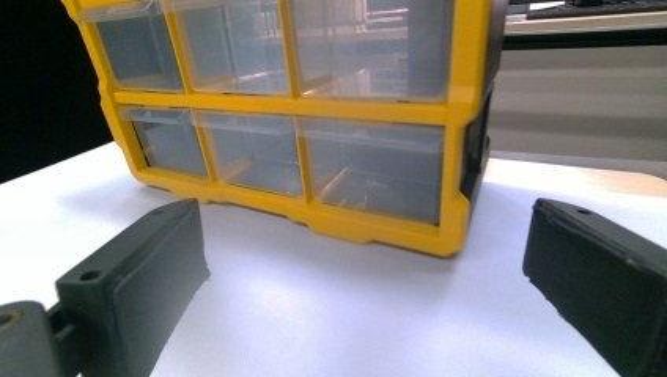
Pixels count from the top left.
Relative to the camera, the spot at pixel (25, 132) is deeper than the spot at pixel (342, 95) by 48.3 centimeters.
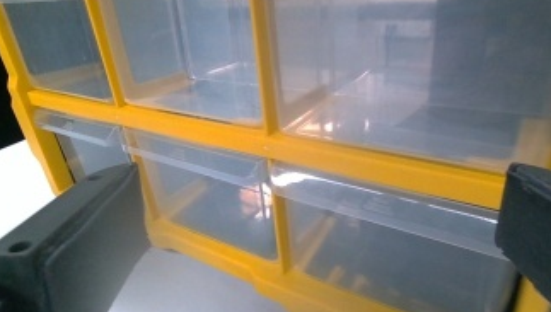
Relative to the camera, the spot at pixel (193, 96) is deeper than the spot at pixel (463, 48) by 8.3 centimeters.
